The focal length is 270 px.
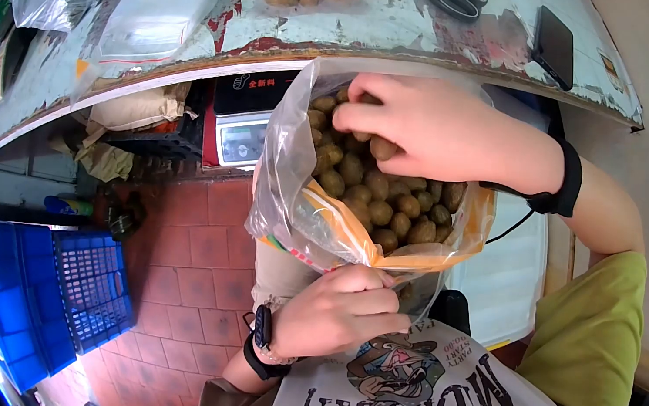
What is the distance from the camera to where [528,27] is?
22.8cm

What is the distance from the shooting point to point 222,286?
87.6 cm

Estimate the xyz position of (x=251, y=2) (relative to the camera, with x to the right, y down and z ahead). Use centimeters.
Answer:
(-8.3, -20.0, 21.0)

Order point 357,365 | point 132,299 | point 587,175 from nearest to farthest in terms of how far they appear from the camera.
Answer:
point 587,175
point 357,365
point 132,299

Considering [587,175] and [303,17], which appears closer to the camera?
[587,175]

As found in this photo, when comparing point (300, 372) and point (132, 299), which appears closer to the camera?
point (300, 372)

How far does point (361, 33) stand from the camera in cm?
21.0

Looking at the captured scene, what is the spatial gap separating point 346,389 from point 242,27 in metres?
0.384

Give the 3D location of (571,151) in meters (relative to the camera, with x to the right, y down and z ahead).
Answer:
(0.190, -0.038, 0.138)

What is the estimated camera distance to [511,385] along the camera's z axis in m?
0.165

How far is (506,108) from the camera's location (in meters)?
0.596

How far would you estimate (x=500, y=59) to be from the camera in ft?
0.714

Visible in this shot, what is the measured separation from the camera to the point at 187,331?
856 mm

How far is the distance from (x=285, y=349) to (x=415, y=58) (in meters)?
0.297

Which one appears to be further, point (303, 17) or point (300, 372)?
point (300, 372)

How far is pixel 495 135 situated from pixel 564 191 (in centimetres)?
7.5

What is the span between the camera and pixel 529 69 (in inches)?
8.69

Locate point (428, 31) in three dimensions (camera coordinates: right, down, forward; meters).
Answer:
(0.102, -0.174, 0.215)

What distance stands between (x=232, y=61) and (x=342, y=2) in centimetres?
12.3

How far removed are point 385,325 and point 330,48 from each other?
240mm

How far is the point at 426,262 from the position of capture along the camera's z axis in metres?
0.190

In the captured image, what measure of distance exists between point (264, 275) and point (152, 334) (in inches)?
34.28

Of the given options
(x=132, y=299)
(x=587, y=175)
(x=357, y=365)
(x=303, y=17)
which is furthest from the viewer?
(x=132, y=299)
